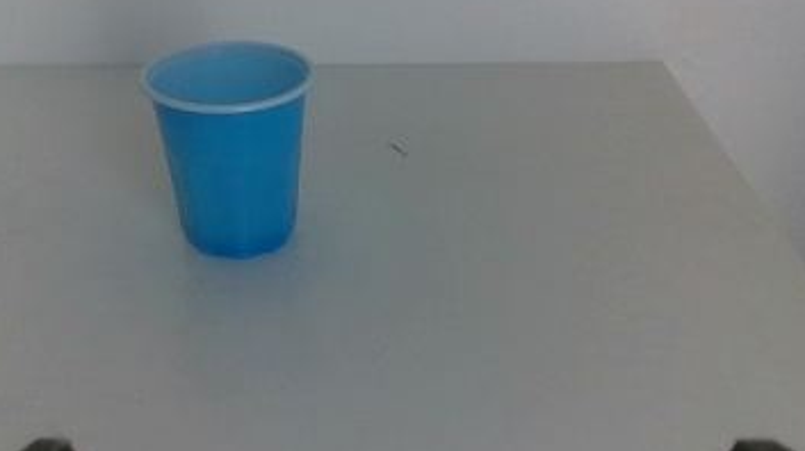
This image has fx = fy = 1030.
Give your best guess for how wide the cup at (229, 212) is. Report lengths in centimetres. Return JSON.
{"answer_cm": 5.6}
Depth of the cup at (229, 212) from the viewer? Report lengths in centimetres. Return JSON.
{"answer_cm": 43.8}
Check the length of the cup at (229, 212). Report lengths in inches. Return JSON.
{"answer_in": 3.7}
